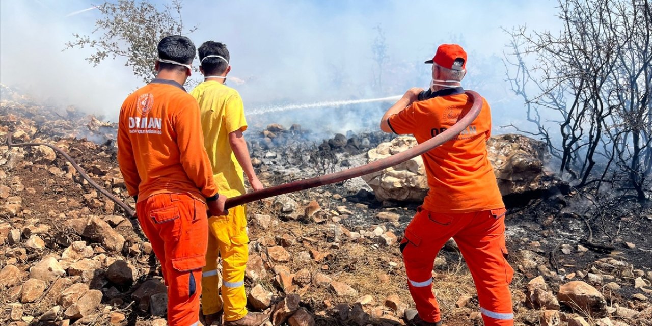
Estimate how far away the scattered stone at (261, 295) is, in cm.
309.4
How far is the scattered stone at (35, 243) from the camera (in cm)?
374.4
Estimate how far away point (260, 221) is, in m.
4.773
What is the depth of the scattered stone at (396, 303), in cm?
320.7
